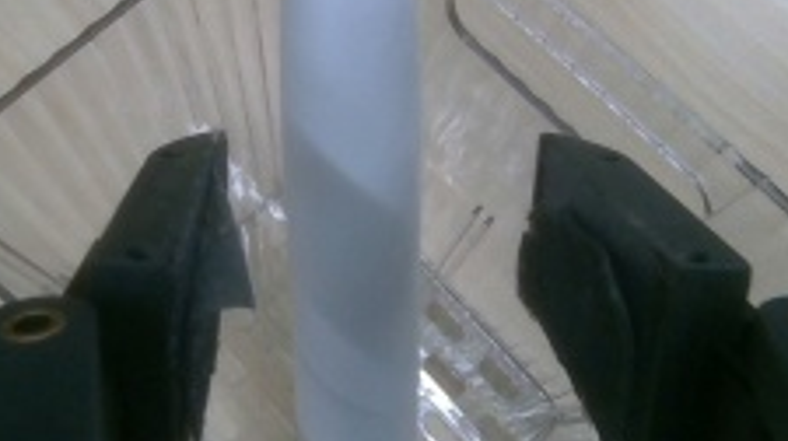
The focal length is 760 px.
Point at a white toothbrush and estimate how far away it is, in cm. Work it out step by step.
Pixel: (351, 229)
Opposite edges: (285, 140), (418, 140)
Size in pixels = 418 - 285 = 133 px
Actual size ≈ 2.1 cm
Distance from the camera = focal length · actual size / size in pixels = 760 · 2.1 / 133 = 12.0 cm
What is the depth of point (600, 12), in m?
0.252
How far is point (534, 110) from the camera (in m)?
0.135
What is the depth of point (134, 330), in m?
0.070
